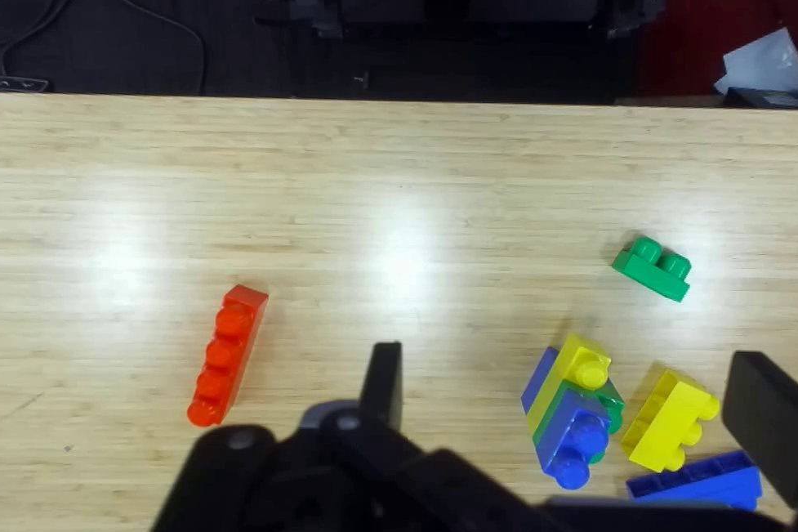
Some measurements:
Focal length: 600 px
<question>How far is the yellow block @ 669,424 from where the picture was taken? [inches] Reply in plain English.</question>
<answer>Seen from the camera, the yellow block @ 669,424 lies at a depth of 22.9 inches.</answer>
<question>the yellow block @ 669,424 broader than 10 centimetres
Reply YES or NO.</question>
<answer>NO</answer>
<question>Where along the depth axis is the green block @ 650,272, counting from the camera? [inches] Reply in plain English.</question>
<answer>The camera is separated from the green block @ 650,272 by 21.1 inches.</answer>
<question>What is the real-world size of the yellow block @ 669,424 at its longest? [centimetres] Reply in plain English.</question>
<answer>Based on the photo, the length of the yellow block @ 669,424 is estimated at 9.8 centimetres.</answer>
